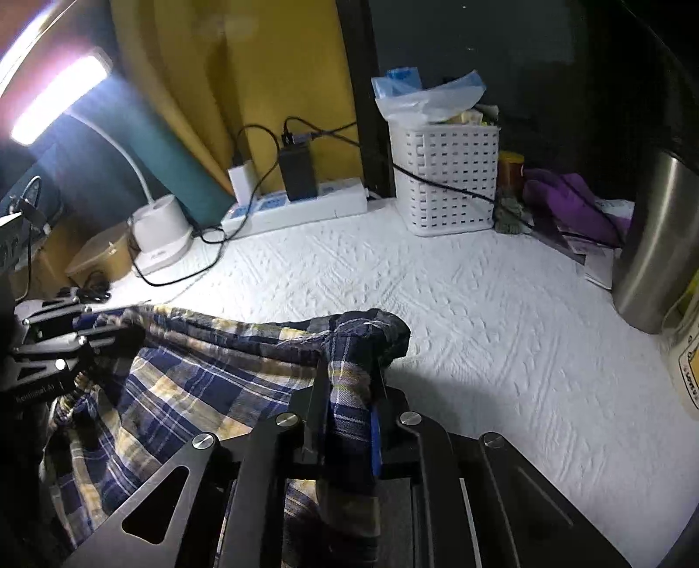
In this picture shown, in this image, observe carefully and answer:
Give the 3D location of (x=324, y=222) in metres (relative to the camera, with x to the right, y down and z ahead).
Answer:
(-0.027, -0.093, 0.316)

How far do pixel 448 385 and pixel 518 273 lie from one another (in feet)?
0.422

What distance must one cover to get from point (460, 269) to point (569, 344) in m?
0.114

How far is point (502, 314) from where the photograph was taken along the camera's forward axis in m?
0.179

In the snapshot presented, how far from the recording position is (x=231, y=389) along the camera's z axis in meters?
0.131

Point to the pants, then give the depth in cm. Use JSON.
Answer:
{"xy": [196, 376], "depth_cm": 13.9}

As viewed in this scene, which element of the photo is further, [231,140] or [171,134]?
[231,140]

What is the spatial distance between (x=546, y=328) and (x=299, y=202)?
292 millimetres

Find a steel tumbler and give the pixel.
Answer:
[655,244]

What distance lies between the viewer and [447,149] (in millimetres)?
197

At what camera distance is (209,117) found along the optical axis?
0.251 metres

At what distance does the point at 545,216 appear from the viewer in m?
0.243

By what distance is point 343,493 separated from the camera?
2.52 inches

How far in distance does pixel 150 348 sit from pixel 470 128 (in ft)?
1.016

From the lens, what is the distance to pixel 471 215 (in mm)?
244

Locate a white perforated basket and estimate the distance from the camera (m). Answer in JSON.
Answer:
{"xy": [445, 179], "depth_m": 0.218}

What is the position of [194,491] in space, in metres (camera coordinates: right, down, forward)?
(-0.034, 0.043, 0.042)

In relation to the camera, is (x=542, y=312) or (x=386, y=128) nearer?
(x=542, y=312)

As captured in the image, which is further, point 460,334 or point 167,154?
point 167,154

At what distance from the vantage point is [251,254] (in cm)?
29.2
